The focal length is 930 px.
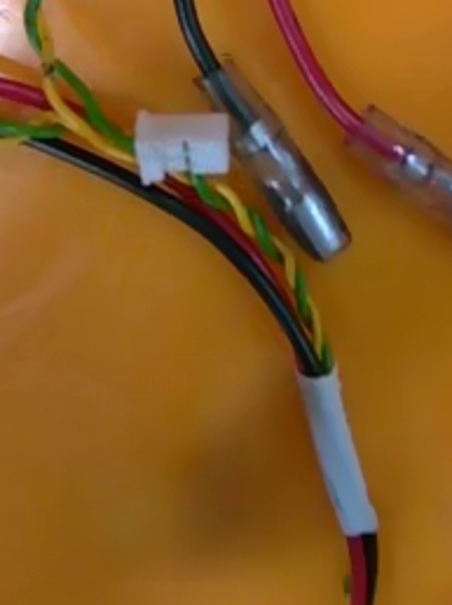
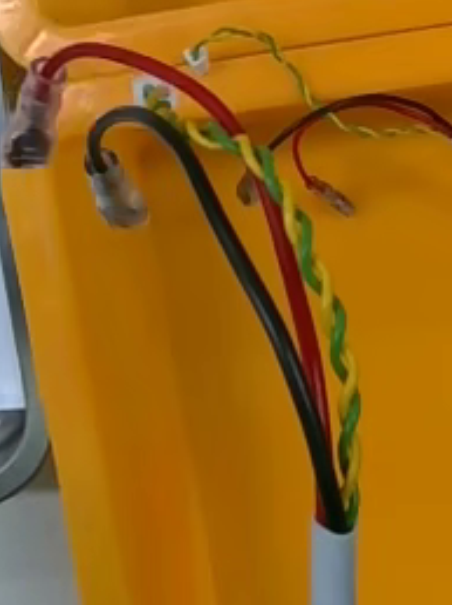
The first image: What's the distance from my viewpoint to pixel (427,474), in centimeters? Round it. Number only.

12

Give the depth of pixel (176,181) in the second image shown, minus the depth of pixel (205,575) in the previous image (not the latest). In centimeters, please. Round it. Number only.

20

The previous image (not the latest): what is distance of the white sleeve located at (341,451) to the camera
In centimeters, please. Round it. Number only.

11

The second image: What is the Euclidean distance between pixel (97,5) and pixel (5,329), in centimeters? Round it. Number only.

13

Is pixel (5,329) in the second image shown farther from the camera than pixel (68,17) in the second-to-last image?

Yes.

